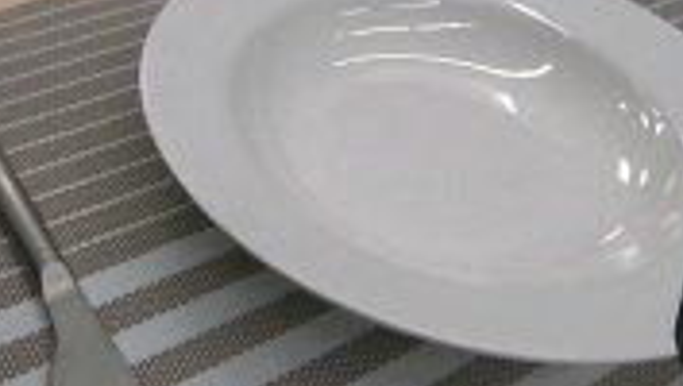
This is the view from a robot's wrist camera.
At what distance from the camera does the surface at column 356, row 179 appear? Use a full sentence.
The estimated depth of the surface at column 356, row 179 from the camera is 29.2 centimeters.

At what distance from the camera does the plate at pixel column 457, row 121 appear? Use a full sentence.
The estimated depth of the plate at pixel column 457, row 121 from the camera is 32.6 centimeters.

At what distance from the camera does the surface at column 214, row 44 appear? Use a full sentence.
The estimated depth of the surface at column 214, row 44 from the camera is 29.2 centimeters.

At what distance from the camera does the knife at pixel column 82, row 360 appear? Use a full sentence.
The estimated depth of the knife at pixel column 82, row 360 from the camera is 22.0 centimeters.

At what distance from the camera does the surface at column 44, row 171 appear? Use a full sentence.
The estimated depth of the surface at column 44, row 171 from the camera is 27.3 centimeters.

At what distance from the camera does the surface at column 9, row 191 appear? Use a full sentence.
The estimated depth of the surface at column 9, row 191 from the camera is 25.4 centimeters.

